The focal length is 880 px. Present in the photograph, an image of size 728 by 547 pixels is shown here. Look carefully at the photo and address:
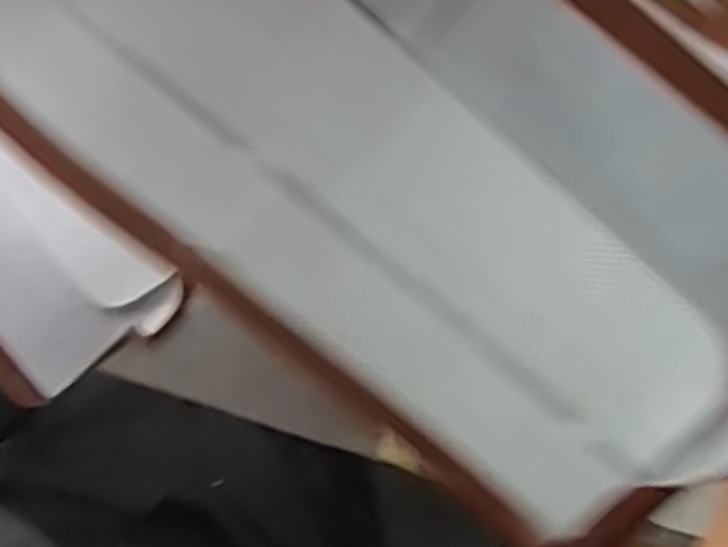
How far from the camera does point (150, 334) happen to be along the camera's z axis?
35.0 cm

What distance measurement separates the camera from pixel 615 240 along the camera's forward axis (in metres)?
0.185

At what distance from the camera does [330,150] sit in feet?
0.608

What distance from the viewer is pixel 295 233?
0.636 feet

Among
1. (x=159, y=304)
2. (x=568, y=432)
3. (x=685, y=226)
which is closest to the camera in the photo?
(x=685, y=226)

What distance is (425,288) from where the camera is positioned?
0.197 m

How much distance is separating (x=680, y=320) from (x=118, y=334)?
23.1 cm

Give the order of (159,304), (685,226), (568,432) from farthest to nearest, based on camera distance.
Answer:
(159,304) > (568,432) > (685,226)

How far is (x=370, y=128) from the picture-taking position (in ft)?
0.602

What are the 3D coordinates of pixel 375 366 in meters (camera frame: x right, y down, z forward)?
(0.003, 0.021, 0.205)

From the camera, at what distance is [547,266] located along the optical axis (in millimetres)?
191

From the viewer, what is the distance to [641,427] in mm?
195

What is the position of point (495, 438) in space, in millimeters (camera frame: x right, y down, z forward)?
(30, 38, 206)

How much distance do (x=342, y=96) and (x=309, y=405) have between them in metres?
0.176

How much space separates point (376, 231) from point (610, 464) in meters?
0.073

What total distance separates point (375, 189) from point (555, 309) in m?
0.047

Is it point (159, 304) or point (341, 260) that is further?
point (159, 304)

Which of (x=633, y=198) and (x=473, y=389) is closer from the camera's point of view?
(x=633, y=198)

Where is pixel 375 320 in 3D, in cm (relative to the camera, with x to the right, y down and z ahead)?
(0.3, 1.1, 20.1)

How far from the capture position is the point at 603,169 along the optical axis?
18.0cm

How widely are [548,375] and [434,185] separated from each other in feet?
0.165

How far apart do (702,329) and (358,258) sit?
74 millimetres
